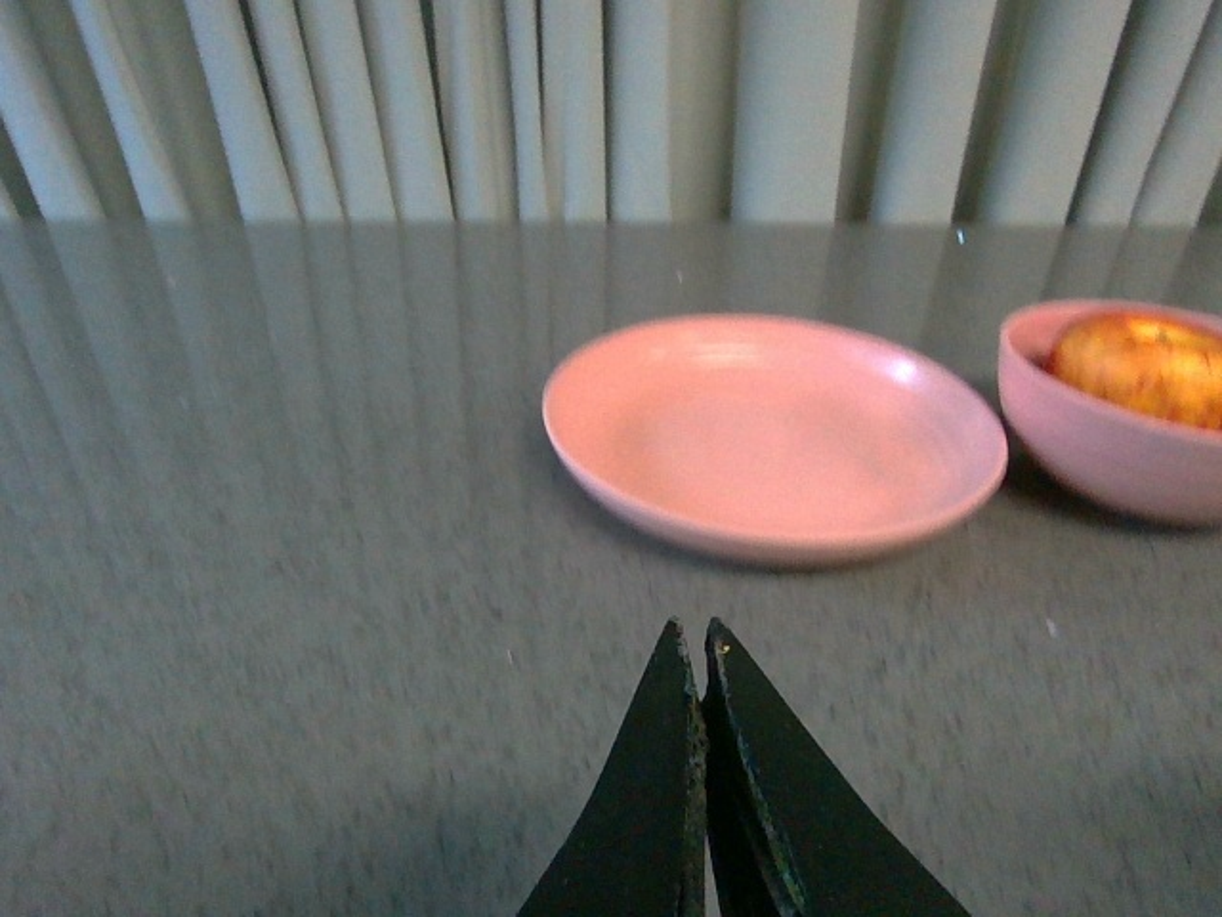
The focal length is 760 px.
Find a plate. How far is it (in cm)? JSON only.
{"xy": [749, 438], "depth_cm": 35.2}
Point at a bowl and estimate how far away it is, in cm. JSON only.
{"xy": [1152, 469], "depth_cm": 26.5}
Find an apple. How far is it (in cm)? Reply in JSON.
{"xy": [1152, 363], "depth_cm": 29.1}
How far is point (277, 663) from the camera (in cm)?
23.9
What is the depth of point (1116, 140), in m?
0.657
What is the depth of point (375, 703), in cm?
22.6
